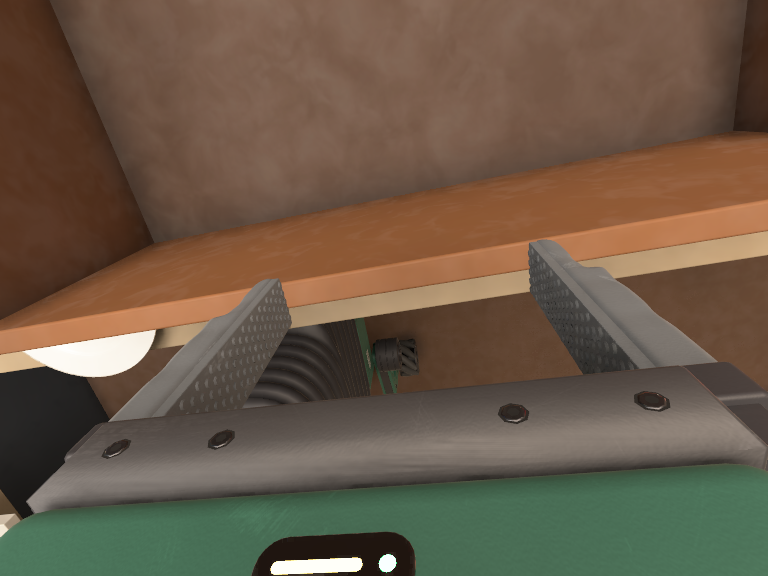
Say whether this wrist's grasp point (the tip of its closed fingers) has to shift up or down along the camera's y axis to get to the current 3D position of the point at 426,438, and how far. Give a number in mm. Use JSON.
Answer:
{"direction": "down", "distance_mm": 25}

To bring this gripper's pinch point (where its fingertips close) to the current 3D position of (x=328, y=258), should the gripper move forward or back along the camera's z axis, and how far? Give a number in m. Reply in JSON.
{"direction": "forward", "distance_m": 0.096}

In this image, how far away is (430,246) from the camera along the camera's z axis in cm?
26.0

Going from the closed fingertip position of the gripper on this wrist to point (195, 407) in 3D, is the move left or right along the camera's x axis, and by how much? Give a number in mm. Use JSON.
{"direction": "left", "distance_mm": 62}

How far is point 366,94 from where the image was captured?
41.3 cm

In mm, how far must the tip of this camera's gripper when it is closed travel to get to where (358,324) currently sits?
848

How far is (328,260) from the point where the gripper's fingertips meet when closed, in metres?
0.104

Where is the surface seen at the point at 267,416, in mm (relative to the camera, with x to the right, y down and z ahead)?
(-22, 24, 76)

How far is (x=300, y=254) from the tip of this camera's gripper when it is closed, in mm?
142

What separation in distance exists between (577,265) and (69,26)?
52.7cm

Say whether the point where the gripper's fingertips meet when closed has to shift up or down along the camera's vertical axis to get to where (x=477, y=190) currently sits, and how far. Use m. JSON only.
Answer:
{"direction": "up", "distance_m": 0.091}

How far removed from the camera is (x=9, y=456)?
1.244 meters

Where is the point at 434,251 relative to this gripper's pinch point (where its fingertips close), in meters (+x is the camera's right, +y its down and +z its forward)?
(0.022, -0.021, 0.063)

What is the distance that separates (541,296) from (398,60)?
0.331 metres

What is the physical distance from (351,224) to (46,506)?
0.313 metres

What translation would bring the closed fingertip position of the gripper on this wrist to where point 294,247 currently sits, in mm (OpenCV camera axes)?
(-81, -31, 144)

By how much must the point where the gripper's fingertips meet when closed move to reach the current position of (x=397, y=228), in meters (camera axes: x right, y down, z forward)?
(0.002, -0.045, 0.133)

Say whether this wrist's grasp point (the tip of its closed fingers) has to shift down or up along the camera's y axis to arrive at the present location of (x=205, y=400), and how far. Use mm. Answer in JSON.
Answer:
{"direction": "down", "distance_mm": 34}

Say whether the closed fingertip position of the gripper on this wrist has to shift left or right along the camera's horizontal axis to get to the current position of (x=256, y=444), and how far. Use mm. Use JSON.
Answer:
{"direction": "left", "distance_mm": 30}

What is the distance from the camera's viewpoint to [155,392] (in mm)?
111
